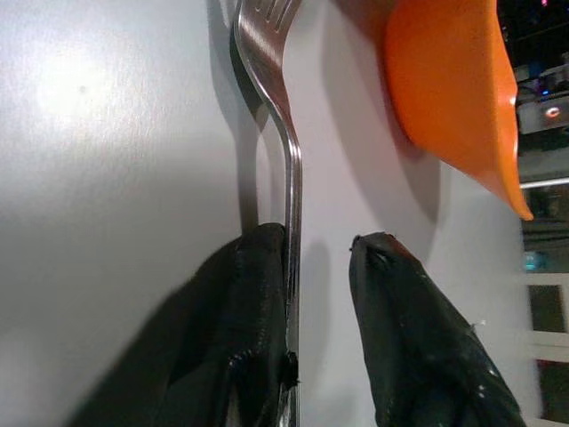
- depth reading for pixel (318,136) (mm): 136
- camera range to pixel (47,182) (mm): 64
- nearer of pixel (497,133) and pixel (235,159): pixel (235,159)
